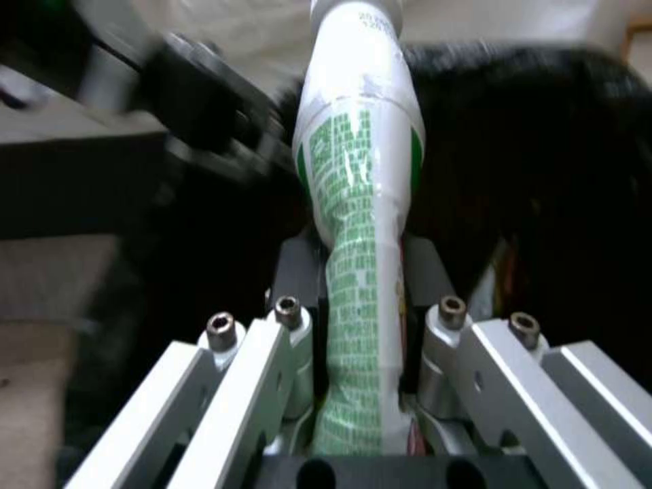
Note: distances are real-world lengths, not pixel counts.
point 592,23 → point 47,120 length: 32.9 inches
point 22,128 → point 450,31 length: 25.0 inches
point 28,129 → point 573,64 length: 24.1 inches
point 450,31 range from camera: 20.6 inches
